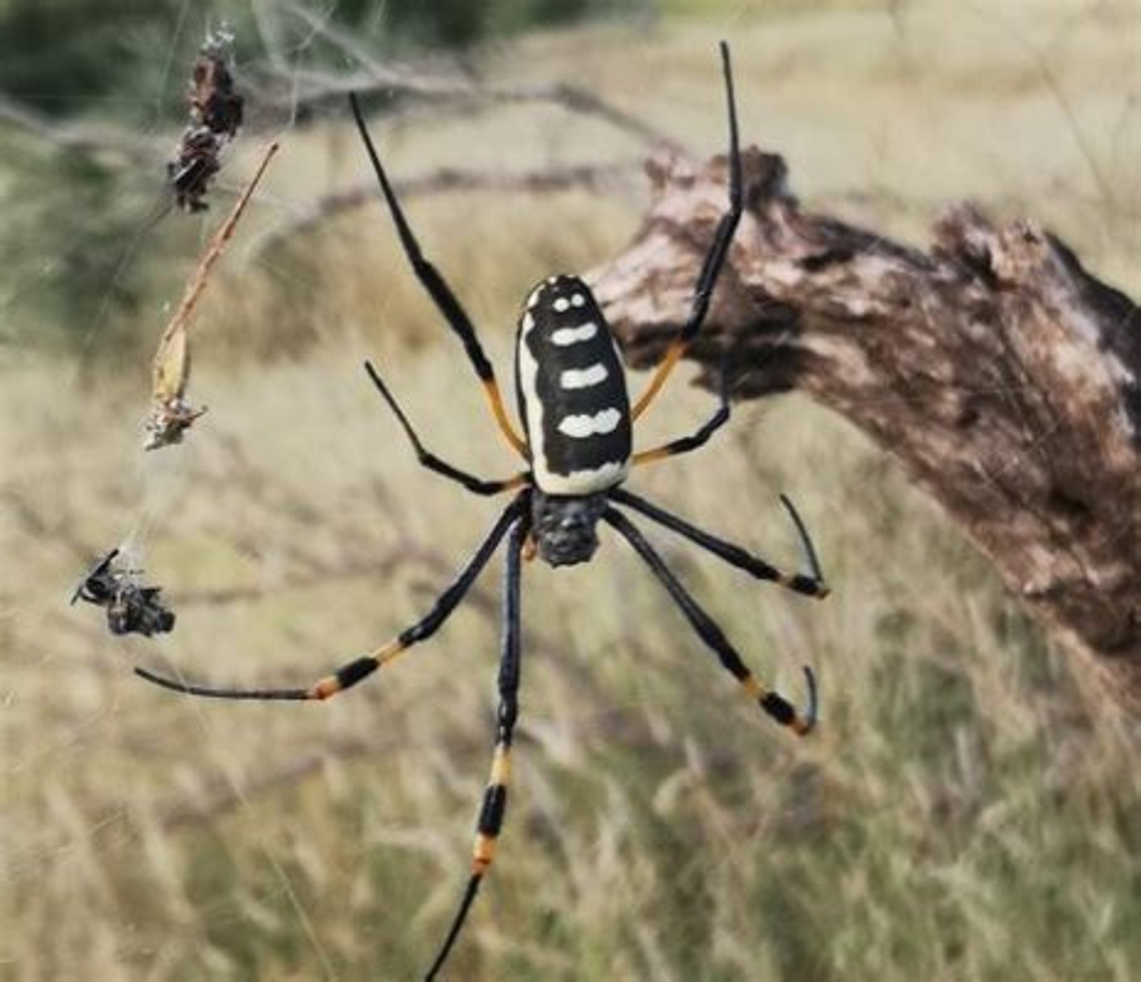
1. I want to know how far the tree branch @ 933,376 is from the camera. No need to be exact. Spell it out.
Five hundred eighty-four millimetres
